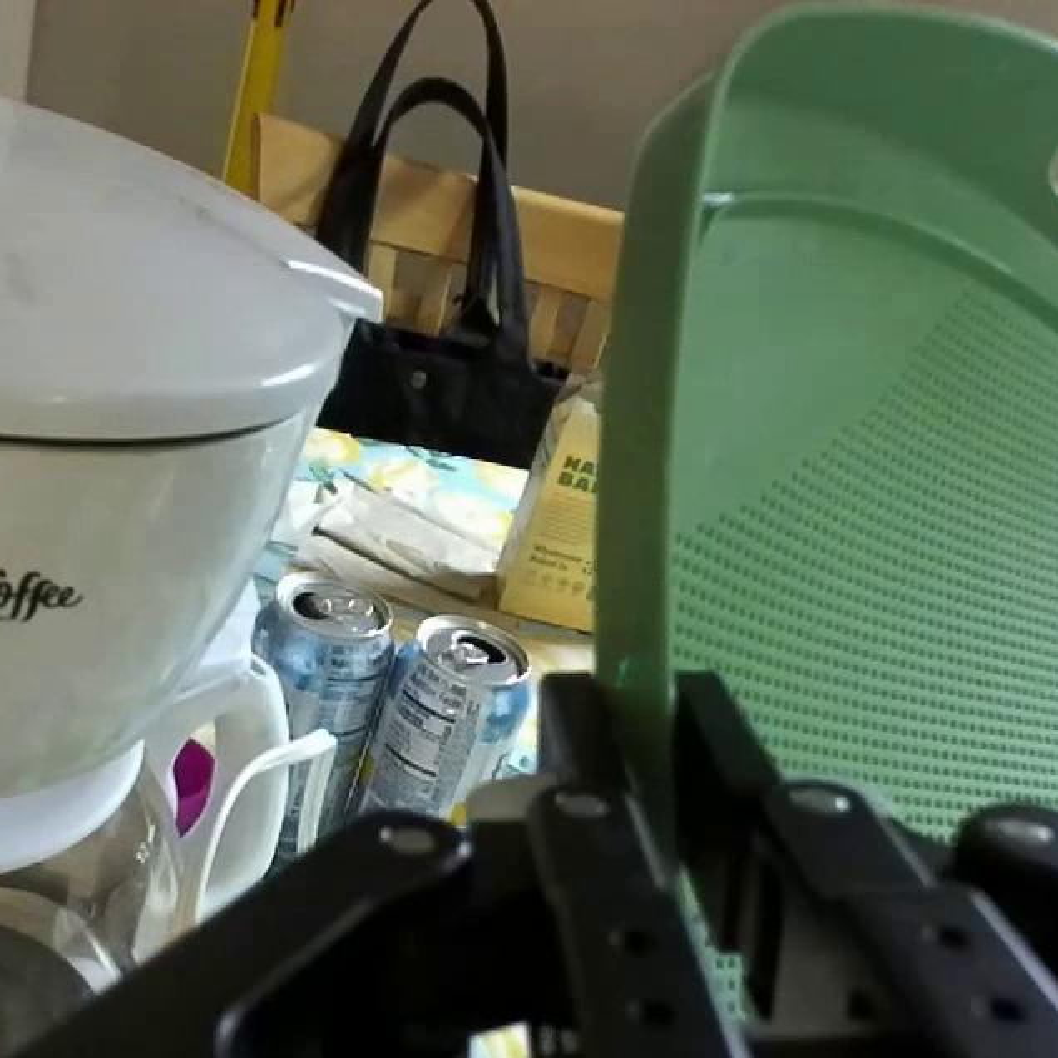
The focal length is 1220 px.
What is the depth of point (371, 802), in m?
0.569
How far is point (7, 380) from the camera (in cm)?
18.6
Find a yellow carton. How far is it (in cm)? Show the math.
Position in the image: (549, 554)
Edge pixels: (544, 621), (549, 419)
Size in the image = √((549 − 544)² + (621 − 419)²) = 202 px
Actual size ≈ 13.9 cm
Distance from the camera = focal length × actual size ÷ size in the image = 1220 × 13.9 ÷ 202 = 84.0 cm
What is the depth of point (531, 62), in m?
2.274
